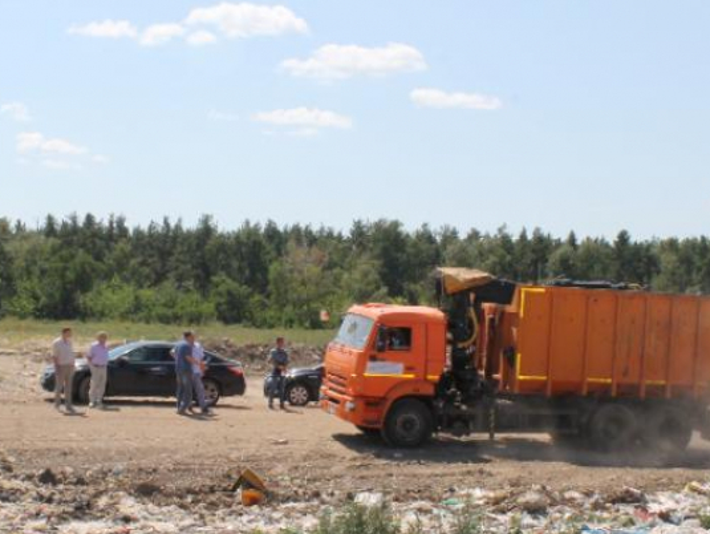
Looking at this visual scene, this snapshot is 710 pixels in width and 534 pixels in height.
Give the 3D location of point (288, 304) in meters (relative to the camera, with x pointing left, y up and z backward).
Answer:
(3.45, -1.97, -63.09)

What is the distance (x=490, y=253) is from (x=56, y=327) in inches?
1186

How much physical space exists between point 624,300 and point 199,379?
876cm

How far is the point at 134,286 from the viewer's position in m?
68.7

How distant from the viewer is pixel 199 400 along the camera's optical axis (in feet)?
79.3

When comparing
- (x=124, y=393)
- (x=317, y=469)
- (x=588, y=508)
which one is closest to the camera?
(x=588, y=508)

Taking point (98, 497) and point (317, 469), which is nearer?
point (98, 497)

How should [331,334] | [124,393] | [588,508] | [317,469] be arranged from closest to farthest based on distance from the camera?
[588,508] → [317,469] → [124,393] → [331,334]

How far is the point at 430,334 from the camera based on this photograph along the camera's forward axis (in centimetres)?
2032

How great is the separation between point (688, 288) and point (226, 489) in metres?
60.9

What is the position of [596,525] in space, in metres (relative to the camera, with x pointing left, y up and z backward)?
(-2.66, -2.84, -13.28)

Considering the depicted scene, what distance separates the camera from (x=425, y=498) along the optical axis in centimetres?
1554

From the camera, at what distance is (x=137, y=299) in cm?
6297

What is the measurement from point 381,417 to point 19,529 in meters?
8.22

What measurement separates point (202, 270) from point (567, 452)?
6078 cm

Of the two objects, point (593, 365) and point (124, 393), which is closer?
point (593, 365)

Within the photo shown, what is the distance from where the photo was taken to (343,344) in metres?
21.1

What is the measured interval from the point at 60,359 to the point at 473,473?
360 inches

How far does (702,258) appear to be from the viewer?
76.9 metres

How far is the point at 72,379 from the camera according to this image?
23.9m

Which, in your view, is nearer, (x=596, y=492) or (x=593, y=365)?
(x=596, y=492)

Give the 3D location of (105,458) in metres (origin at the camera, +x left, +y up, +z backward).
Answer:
(3.68, -2.83, -17.88)

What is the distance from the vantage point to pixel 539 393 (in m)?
20.3
